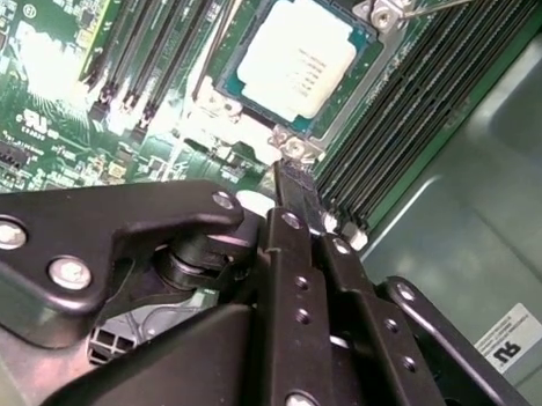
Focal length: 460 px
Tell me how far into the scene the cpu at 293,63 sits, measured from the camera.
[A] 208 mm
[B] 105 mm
[A] 208 mm
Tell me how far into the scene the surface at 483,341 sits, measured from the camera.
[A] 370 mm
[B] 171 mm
[B] 171 mm
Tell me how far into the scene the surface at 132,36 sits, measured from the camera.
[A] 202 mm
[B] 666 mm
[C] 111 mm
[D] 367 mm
[A] 202 mm
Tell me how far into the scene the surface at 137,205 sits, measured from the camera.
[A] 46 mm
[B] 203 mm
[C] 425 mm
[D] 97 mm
[D] 97 mm
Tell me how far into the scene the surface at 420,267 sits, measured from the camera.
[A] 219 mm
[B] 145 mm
[A] 219 mm
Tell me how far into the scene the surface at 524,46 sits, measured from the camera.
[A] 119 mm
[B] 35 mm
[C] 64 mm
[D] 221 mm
[D] 221 mm
